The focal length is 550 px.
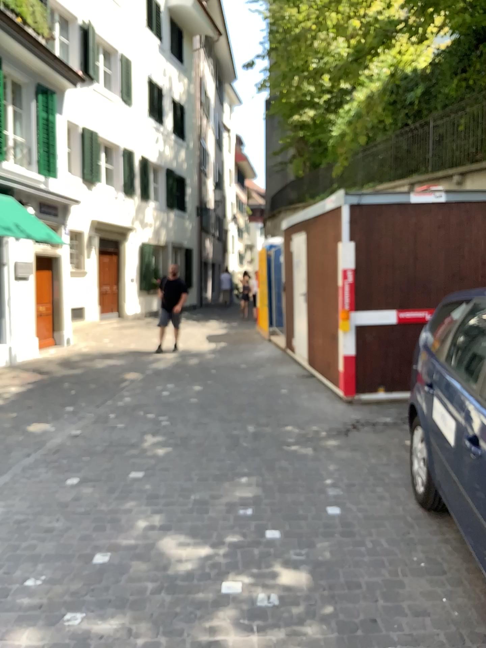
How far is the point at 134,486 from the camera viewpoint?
13.4ft

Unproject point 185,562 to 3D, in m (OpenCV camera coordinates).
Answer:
(-0.33, 1.32, 3.02)

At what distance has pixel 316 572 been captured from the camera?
288 cm

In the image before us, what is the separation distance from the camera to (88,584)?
2.84 metres

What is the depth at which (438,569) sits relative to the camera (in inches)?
113

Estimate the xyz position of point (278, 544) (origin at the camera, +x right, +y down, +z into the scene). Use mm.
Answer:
(200, 1289, 3184)

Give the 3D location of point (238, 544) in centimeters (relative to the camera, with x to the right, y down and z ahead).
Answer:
(-4, 129, 320)

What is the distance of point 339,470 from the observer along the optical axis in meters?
4.27

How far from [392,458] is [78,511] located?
8.04 feet

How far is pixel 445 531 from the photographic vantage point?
10.6 ft

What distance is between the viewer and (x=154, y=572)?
2932 millimetres

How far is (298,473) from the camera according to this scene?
4.26 metres

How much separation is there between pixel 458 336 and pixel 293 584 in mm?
1628

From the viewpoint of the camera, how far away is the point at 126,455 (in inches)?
186
